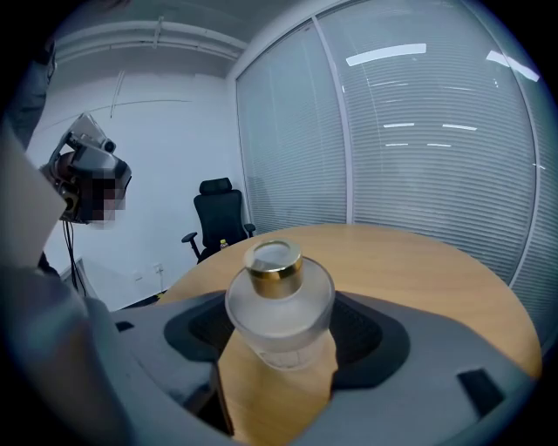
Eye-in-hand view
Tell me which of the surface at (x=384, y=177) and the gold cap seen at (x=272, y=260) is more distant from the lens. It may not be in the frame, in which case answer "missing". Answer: surface at (x=384, y=177)
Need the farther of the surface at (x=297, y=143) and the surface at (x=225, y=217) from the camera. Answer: surface at (x=225, y=217)
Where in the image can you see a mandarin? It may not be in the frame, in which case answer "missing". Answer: missing
